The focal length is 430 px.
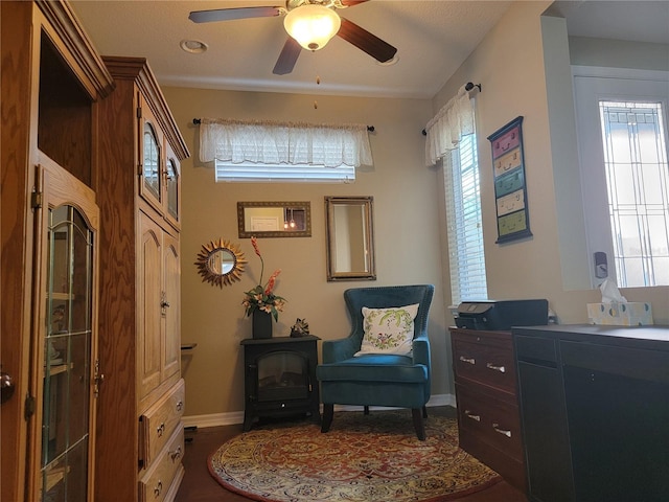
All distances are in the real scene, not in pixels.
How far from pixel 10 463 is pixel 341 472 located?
1.69 m

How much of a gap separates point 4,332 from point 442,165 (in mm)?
3482

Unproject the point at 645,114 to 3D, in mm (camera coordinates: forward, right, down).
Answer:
(2619, 1894, -831)

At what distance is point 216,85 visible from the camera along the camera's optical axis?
371 cm

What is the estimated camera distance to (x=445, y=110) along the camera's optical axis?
11.7 feet

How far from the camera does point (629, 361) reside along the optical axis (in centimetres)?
138

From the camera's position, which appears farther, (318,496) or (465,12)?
(465,12)

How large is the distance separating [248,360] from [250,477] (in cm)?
104

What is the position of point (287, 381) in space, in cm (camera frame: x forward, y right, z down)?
(336, -36, 102)

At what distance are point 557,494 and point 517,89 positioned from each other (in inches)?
88.0

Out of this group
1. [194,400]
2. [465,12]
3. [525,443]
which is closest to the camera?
[525,443]

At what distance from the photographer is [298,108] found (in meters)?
3.89

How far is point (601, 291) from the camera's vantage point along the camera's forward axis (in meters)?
1.97

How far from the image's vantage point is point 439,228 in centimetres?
399

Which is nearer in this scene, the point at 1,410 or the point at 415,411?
the point at 1,410

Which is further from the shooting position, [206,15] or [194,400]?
[194,400]

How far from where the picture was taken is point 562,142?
2410mm

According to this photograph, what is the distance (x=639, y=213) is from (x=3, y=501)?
10.0 feet

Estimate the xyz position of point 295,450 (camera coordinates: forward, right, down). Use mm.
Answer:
(2732, -249, 1265)

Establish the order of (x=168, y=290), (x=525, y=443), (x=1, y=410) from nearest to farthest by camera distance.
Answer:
(x=1, y=410) → (x=525, y=443) → (x=168, y=290)

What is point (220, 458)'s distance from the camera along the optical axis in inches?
105

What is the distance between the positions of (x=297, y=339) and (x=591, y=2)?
9.50 feet

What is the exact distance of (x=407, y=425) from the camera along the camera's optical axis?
317 cm
